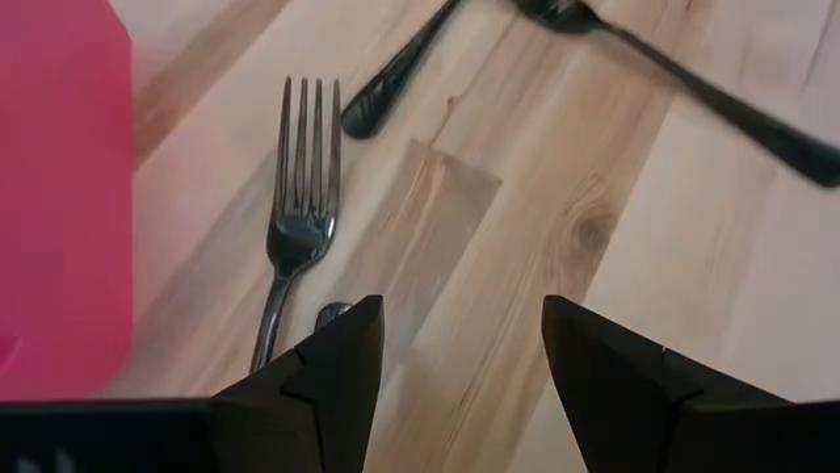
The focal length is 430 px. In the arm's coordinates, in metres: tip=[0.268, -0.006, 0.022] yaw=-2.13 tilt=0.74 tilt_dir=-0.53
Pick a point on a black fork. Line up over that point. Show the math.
Black fork: pixel (301, 225)
Where the gripper would land: (458, 339)
Offset right in the picture ≈ -0.057 m
Offset up in the picture ≈ 0.042 m
Picture right, in the arm's axes = (cos(yaw), sin(yaw)) = (cos(-2.13), sin(-2.13)) = (-0.531, -0.848)
Picture up, in the arm's axes = (-sin(yaw), cos(yaw)) = (0.848, -0.531)
Move = offset right × picture right + offset up × picture up = -0.057 × (-0.531, -0.848) + 0.042 × (0.848, -0.531) = (0.066, 0.026) m
Goal = tip + move = (0.268, -0.006) + (0.066, 0.026) = (0.334, 0.020) m
Distance to move = √(0.066² + 0.026²) = 0.071 m
Already lined up (within 0.02 m)? 0.071 ≥ 0.02, so no
